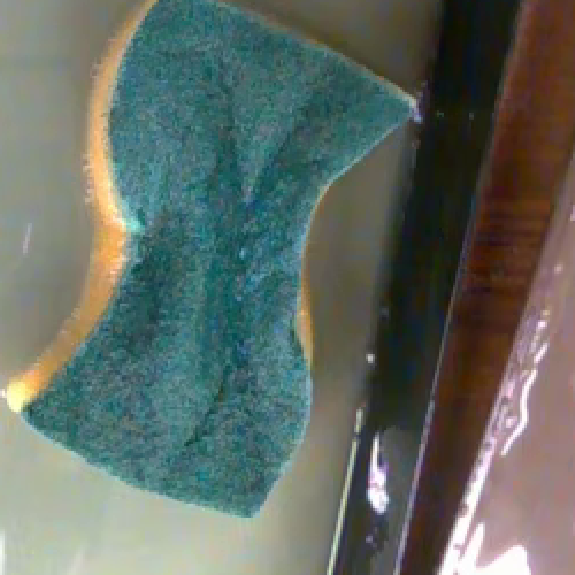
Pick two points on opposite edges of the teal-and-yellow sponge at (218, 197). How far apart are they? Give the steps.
True size ≈ 11.5 cm
Edge pixels: (124, 480), (277, 25)
Size in pixels = √((277 - 124)² + (480 - 25)²) = 480 px
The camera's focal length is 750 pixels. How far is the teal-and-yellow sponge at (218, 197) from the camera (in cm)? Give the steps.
Distance = focal length × true size / size in pixels = 750 × 11.5 / 480 = 18.0 cm
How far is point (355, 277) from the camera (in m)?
0.20
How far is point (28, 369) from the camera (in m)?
0.20
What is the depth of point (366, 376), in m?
0.21
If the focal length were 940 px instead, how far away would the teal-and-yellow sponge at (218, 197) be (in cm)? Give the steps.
Distance = focal length × true size / size in pixels = 940 × 11.5 / 480 = 22.5 cm
